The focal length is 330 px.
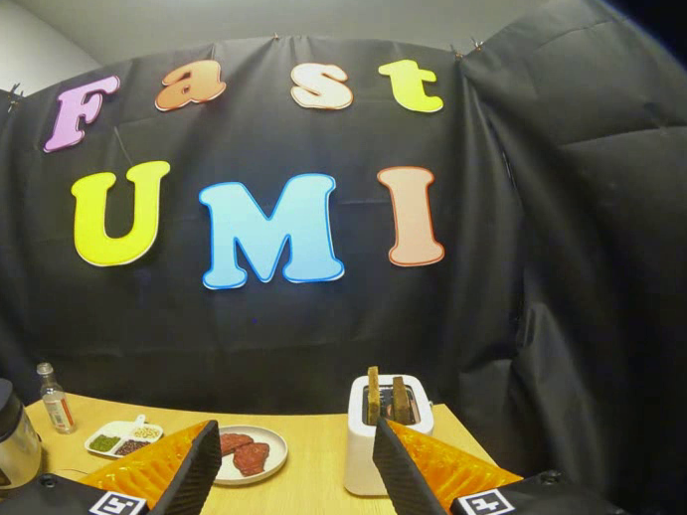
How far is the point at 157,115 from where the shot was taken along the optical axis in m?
0.782

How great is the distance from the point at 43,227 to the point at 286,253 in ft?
2.641

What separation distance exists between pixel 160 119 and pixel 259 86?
1.066 ft

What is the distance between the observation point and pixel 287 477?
0.408 metres

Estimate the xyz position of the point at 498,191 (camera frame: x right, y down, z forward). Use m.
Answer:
(0.457, -0.228, 0.843)

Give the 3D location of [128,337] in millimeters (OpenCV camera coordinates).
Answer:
(-584, 238, 705)

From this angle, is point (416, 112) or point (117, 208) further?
point (416, 112)

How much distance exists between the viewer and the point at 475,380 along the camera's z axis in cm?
78.2

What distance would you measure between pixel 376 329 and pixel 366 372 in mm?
131

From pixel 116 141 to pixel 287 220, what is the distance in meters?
0.637

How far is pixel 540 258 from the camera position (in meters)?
0.768

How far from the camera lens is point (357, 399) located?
458 mm

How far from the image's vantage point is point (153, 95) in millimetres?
787

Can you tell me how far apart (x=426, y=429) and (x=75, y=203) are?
1.079 m

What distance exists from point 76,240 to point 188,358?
0.530 metres

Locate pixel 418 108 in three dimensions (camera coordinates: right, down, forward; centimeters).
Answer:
(24.9, -53.4, 89.3)

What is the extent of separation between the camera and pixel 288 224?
79.3 cm

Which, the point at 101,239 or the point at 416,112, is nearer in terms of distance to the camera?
the point at 101,239

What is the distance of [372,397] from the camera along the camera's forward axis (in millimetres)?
399

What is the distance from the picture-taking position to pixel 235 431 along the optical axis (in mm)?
541
